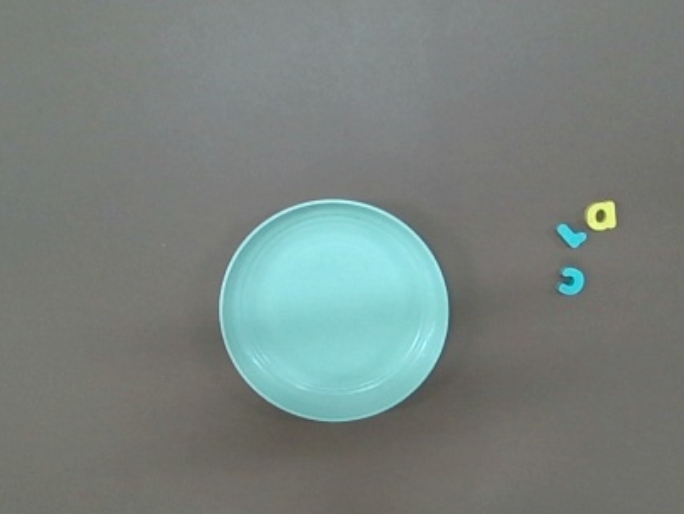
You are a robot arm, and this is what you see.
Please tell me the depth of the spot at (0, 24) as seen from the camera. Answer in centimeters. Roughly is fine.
approx. 55 centimetres
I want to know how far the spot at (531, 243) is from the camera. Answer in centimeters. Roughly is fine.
approx. 58 centimetres
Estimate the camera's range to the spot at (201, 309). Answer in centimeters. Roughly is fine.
approx. 59 centimetres
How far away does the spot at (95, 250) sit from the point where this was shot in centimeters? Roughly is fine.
approx. 58 centimetres
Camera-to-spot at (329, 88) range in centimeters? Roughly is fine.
approx. 56 centimetres
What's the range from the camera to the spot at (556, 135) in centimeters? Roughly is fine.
approx. 56 centimetres
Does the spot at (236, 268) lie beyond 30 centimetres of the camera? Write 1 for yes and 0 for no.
1
